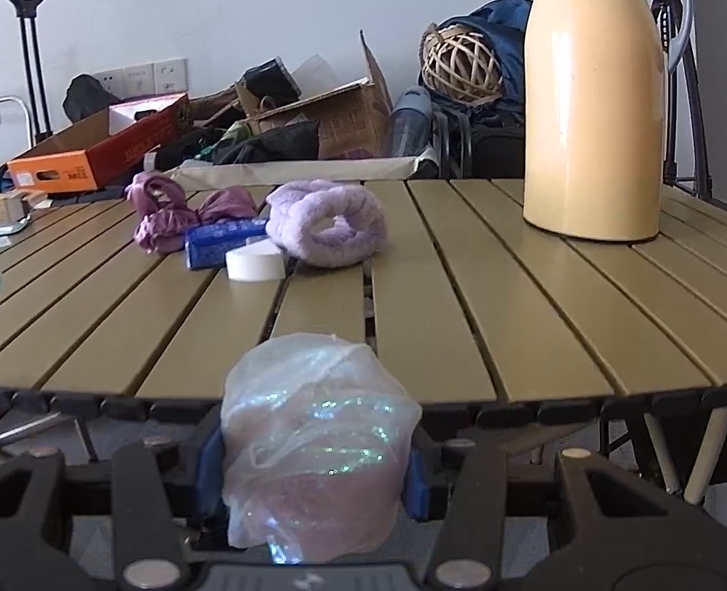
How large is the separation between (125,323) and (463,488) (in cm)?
29.7

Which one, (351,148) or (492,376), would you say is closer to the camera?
(492,376)

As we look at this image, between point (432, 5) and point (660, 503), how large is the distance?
1296mm

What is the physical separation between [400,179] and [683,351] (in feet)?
1.85

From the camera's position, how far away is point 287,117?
34.73 inches

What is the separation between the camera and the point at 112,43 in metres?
1.15

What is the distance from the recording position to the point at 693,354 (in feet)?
0.84

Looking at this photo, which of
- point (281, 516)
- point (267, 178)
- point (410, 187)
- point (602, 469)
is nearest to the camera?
point (602, 469)

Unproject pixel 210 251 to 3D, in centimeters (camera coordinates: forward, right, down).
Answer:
(40.5, -12.0, -3.5)

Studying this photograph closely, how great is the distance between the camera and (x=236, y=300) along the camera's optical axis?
34.9 centimetres

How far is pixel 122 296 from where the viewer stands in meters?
0.37

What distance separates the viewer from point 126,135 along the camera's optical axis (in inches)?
32.86

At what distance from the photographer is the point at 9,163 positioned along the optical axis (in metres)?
0.80

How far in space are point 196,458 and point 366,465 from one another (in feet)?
0.11

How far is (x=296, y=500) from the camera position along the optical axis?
4.09 inches

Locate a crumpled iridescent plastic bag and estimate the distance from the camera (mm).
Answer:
(316,450), 105 mm

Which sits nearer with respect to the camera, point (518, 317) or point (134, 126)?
point (518, 317)

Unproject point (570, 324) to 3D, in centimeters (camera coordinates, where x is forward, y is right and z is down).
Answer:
(30.3, 12.6, 1.7)
